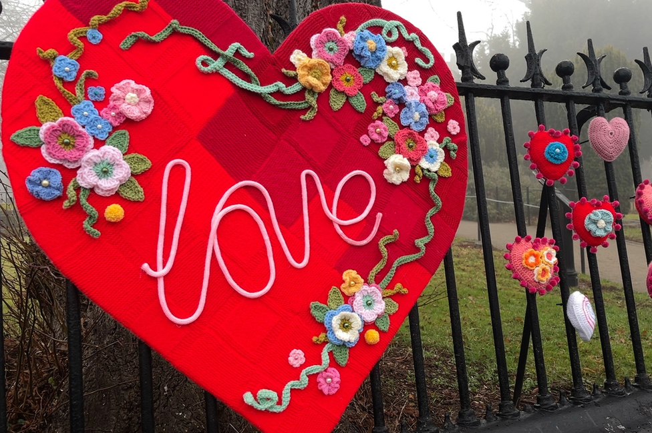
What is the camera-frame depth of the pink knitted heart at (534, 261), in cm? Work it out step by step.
Edge pixels: (530, 235), (530, 293)
Real size parallel to the image plane ~ 24.0 cm
Apparent size = 293 - 235 = 58 px
Focal length ~ 450 px
Distance = focal length * real size / apparent size = 450 * 24.0 / 58 = 186.2 cm
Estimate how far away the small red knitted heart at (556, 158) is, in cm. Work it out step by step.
Edge pixels: (552, 128), (552, 185)
Real size parallel to the image plane ~ 24.3 cm
Apparent size = 185 - 128 = 57 px
Distance = focal length * real size / apparent size = 450 * 24.3 / 57 = 191.8 cm
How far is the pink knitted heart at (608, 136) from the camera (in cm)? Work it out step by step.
Edge pixels: (611, 119), (611, 161)
Real size parallel to the image plane ~ 19.7 cm
Apparent size = 161 - 119 = 42 px
Distance = focal length * real size / apparent size = 450 * 19.7 / 42 = 211.1 cm
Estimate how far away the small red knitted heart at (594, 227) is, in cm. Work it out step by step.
Edge pixels: (594, 198), (594, 253)
Real size parallel to the image plane ~ 23.8 cm
Apparent size = 253 - 198 = 55 px
Distance = focal length * real size / apparent size = 450 * 23.8 / 55 = 194.7 cm
